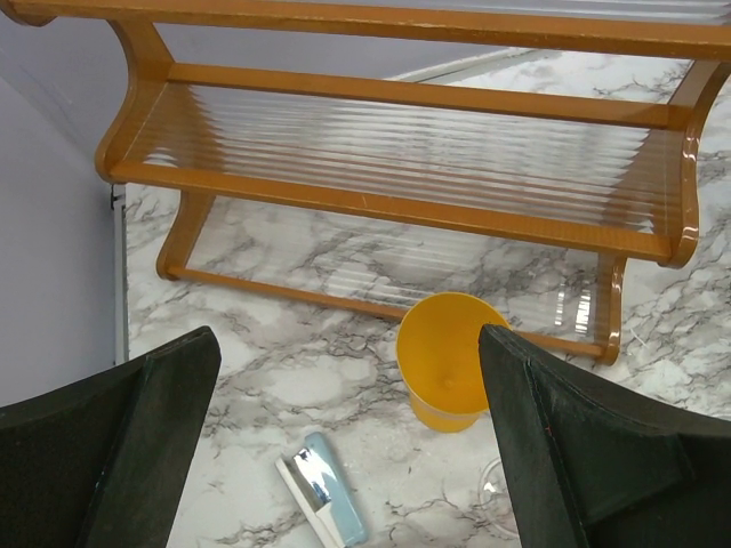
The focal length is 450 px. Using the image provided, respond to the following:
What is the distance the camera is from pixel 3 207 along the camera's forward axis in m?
0.445

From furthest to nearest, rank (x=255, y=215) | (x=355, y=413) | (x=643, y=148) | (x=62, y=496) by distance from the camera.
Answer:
(x=255, y=215) > (x=355, y=413) > (x=643, y=148) > (x=62, y=496)

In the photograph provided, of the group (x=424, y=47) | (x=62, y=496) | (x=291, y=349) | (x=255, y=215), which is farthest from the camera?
(x=424, y=47)

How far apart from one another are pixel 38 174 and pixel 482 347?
57.0cm

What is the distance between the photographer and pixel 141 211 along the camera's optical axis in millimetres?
588

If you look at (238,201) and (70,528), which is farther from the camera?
(238,201)

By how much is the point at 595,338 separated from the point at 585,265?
0.084 m

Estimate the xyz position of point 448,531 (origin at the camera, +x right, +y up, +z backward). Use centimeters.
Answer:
(7.1, -22.6, -39.9)

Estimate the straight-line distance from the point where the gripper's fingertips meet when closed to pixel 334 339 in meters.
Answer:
0.341

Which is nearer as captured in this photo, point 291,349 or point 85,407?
point 85,407

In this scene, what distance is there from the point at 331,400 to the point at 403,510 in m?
0.124

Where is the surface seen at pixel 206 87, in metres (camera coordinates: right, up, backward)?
(-0.172, 0.203, -0.468)

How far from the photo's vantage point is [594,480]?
7.6 centimetres

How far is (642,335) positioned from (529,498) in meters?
0.417

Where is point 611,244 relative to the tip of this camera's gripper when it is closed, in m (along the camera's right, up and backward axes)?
(0.183, 0.044, -0.174)

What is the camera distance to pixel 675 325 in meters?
0.449

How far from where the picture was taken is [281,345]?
0.490m

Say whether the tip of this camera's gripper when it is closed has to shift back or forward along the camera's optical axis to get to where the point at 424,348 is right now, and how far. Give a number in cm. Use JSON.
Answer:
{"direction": "forward", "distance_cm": 20.5}

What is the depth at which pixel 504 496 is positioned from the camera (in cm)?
40.5

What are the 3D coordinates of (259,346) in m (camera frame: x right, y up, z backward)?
(-0.121, -0.073, -0.492)

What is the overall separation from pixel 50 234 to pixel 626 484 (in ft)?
1.950

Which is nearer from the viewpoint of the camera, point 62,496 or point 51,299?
point 62,496

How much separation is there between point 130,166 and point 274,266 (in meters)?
0.184

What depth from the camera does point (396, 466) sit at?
426 millimetres

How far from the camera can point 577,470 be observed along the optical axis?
82 millimetres

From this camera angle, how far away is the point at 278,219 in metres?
0.557

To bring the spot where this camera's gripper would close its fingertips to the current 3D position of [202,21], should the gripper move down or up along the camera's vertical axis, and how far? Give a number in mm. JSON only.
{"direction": "up", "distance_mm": 180}
